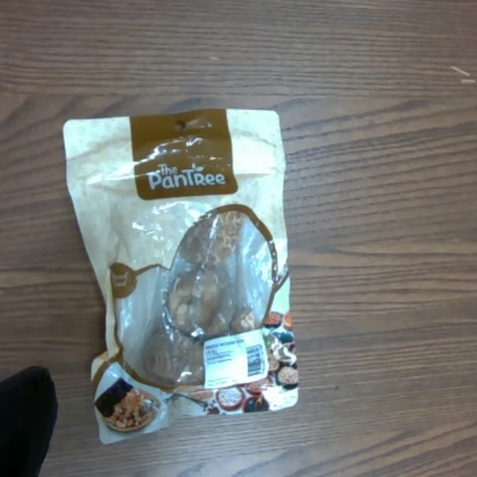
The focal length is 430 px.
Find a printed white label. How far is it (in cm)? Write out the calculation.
Position in the image: (236, 353)
Edge pixels: (204, 365), (265, 353)
Span in pixels = sqrt((265 - 204)^2 + (365 - 353)^2) = 62 px
Real span: about 4.6 cm
Distance = focal length * real span / span in pixels = 430 * 4.6 / 62 = 31.9 cm
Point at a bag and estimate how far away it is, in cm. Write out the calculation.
Position in the image: (176, 174)
Edge pixels: (171, 116), (195, 414)
Span in pixels = sqrt((195 - 171)^2 + (414 - 116)^2) = 299 px
Real span: about 21.4 cm
Distance = focal length * real span / span in pixels = 430 * 21.4 / 299 = 30.8 cm
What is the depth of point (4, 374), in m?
0.306
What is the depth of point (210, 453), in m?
0.338
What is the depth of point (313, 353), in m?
0.351
